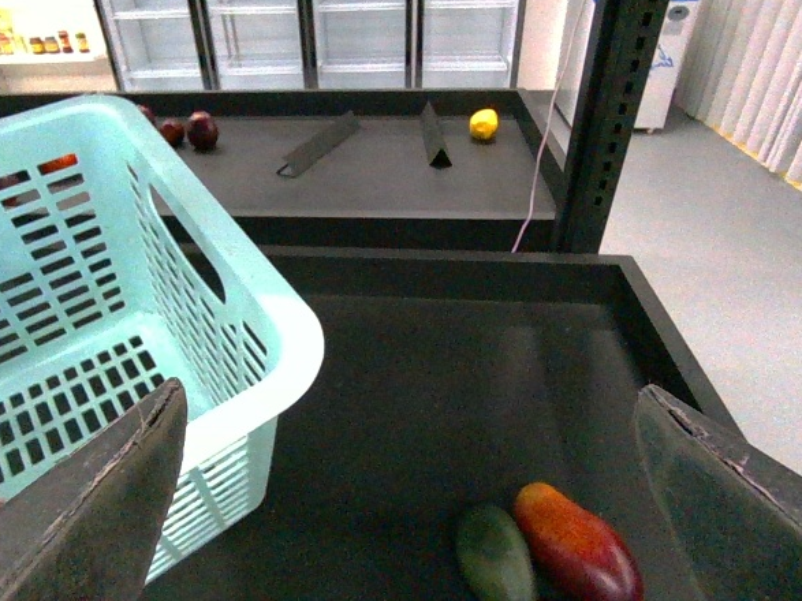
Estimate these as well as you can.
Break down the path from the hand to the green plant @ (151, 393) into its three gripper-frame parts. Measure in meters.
no green plant visible

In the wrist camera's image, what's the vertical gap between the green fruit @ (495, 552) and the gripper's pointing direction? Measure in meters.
down by 0.337

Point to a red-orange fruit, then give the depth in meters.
(577, 541), 0.435 metres

